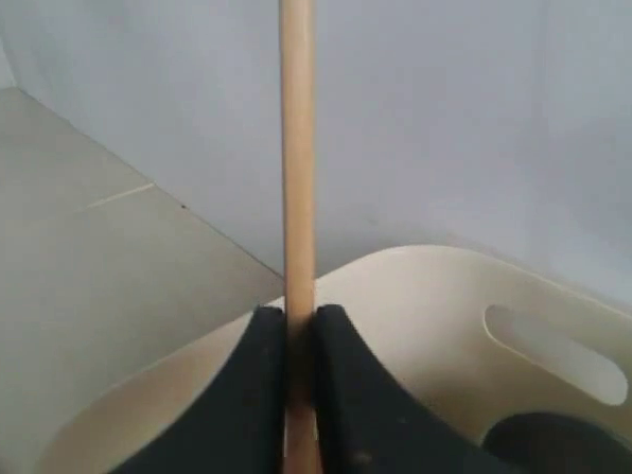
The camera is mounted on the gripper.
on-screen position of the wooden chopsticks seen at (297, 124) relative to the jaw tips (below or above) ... above
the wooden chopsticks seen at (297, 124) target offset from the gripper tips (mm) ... left by 0, up by 51, back by 0
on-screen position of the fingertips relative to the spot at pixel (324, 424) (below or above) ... above
